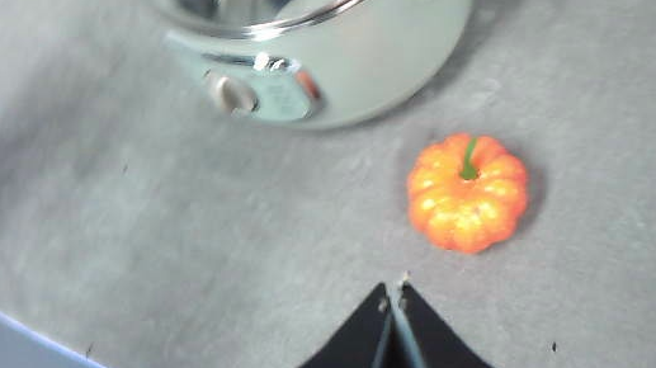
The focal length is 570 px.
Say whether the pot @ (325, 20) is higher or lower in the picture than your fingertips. higher
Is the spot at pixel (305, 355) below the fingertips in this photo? yes
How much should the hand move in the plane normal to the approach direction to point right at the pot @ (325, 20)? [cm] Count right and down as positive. -4.1, -4.0
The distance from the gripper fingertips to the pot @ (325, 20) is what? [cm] 25.9
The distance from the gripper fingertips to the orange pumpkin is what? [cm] 25.0
